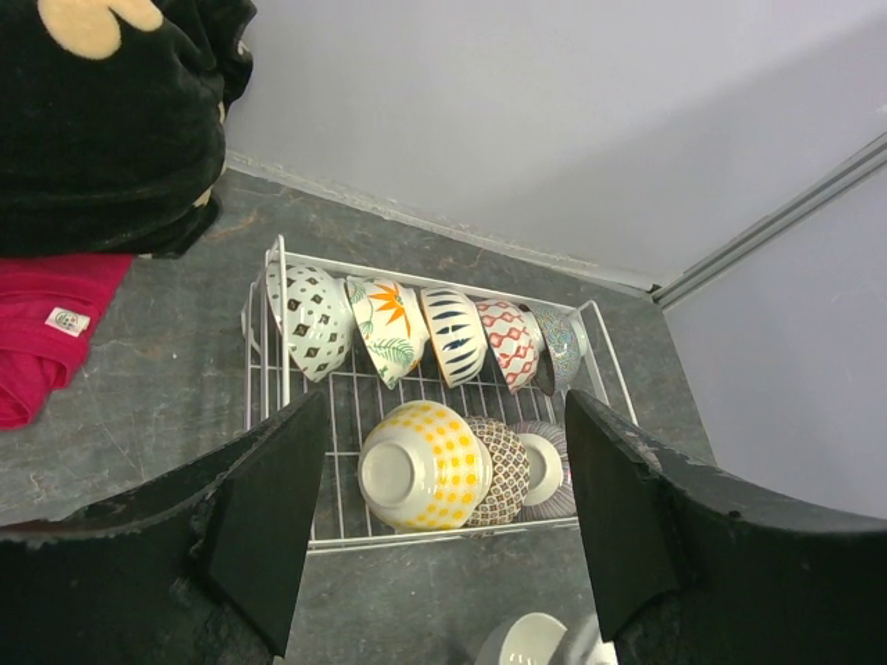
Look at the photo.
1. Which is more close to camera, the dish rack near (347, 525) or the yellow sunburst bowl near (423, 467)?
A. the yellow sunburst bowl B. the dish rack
A. the yellow sunburst bowl
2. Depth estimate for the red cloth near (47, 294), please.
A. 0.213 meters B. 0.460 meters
B. 0.460 meters
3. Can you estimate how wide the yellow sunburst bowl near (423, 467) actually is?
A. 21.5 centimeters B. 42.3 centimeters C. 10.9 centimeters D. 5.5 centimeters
C. 10.9 centimeters
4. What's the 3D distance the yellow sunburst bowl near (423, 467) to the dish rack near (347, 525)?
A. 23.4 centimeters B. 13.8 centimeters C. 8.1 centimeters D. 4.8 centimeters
B. 13.8 centimeters
